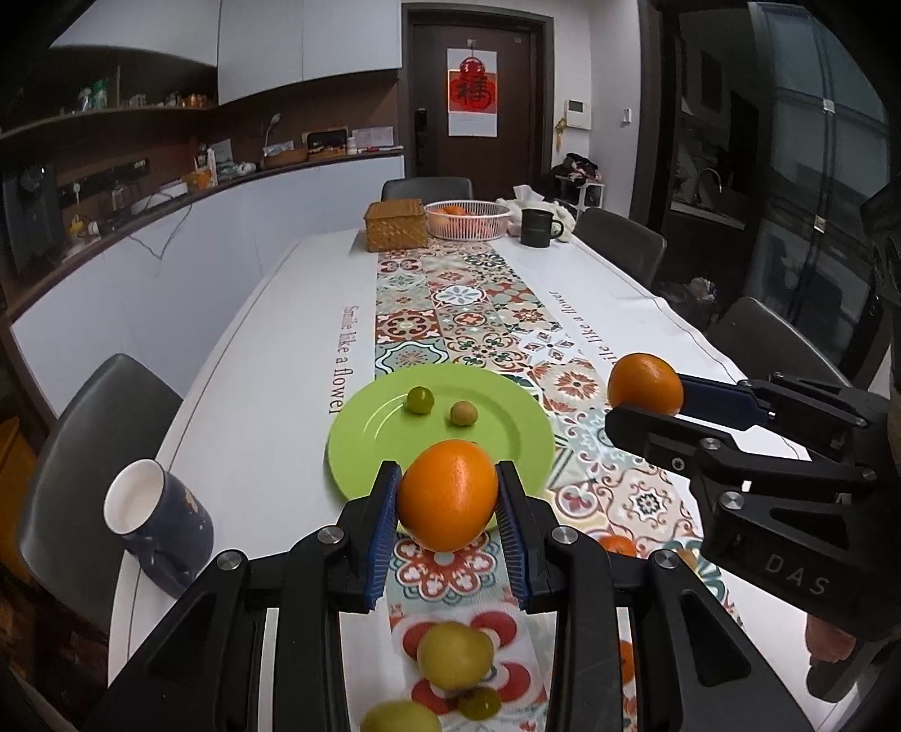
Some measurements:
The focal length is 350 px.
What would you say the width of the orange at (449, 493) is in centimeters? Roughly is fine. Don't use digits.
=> three centimetres
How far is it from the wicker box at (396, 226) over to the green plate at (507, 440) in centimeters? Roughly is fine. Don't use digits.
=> sixty-six centimetres
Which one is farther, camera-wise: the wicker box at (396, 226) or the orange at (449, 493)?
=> the wicker box
